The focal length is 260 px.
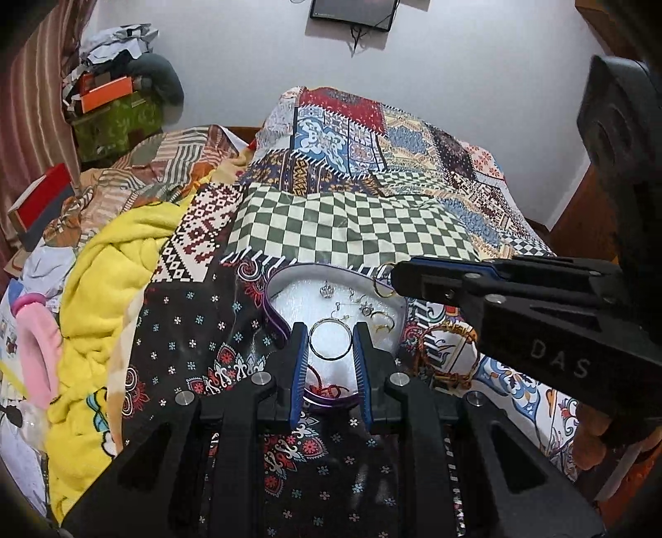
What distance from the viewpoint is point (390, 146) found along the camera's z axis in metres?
0.564

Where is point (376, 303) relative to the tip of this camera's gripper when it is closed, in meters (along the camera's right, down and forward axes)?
(0.033, -0.008, 0.050)

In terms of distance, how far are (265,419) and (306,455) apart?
3.28 inches

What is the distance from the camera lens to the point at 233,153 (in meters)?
0.750

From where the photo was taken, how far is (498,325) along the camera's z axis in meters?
0.062

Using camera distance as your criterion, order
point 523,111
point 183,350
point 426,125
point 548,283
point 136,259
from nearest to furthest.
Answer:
point 548,283 < point 183,350 < point 136,259 < point 426,125 < point 523,111

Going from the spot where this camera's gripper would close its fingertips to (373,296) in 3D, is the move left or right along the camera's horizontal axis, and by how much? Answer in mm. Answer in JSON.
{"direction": "right", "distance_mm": 31}

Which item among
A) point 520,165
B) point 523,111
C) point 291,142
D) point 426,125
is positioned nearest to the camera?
point 291,142

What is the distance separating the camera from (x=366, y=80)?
108.9cm

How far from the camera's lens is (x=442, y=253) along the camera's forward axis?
235 millimetres

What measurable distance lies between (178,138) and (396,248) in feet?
2.917

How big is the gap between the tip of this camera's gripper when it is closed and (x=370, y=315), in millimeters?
52

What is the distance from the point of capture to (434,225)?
26.2 centimetres

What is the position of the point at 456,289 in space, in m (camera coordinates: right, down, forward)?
(0.052, 0.009, 0.096)

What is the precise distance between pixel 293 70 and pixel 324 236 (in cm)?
130.6

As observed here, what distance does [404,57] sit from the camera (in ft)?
3.161

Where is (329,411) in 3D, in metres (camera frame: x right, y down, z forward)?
(-0.001, 0.092, 0.142)

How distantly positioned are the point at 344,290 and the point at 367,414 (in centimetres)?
12.1

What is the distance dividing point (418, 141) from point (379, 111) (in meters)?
0.149

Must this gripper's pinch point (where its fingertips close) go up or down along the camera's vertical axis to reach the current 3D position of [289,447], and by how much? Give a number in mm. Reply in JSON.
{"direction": "down", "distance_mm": 72}

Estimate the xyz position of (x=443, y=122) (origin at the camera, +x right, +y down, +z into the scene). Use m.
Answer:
(0.666, -0.858, 1.236)

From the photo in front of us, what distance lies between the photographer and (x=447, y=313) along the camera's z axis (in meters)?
0.210

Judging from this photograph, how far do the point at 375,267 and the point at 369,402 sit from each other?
0.528 ft

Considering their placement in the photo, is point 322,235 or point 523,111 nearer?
point 322,235

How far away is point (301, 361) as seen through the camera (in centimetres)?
9.2

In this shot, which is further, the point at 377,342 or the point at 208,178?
the point at 208,178

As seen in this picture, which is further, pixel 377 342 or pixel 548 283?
pixel 377 342
